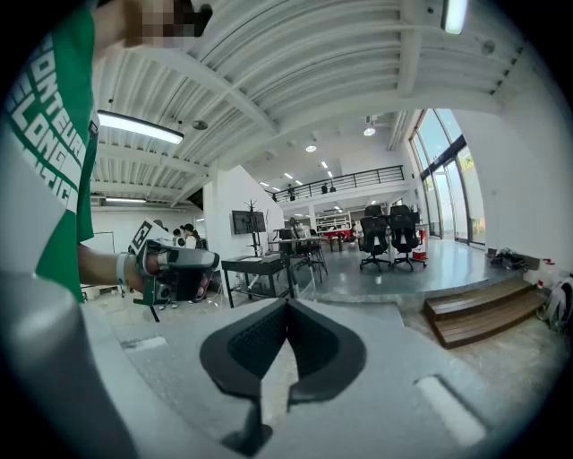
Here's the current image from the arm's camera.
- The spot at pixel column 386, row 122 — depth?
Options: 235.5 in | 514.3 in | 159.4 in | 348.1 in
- 159.4 in
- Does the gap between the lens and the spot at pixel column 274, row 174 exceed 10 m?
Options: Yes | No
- No
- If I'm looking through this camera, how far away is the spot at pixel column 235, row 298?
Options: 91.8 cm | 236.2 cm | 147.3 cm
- 236.2 cm
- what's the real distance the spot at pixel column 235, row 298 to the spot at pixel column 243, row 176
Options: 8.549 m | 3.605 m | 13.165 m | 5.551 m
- 3.605 m
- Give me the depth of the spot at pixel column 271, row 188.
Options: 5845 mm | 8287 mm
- 8287 mm
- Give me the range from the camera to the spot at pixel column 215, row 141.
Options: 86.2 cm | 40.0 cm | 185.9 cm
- 185.9 cm
